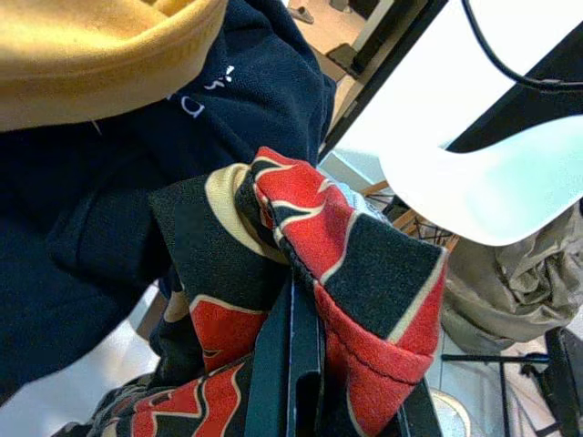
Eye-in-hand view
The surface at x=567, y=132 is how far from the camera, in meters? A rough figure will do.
~0.88 meters
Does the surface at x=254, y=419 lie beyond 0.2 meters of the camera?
no
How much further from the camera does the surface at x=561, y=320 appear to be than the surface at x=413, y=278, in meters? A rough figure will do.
~0.94 meters
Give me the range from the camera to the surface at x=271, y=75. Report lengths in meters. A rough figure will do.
~0.20 meters
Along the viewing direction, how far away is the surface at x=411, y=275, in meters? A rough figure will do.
~0.07 meters
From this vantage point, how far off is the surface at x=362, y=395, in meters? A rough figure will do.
~0.06 meters
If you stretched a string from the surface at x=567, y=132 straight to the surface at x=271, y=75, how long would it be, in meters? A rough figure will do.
~0.97 meters
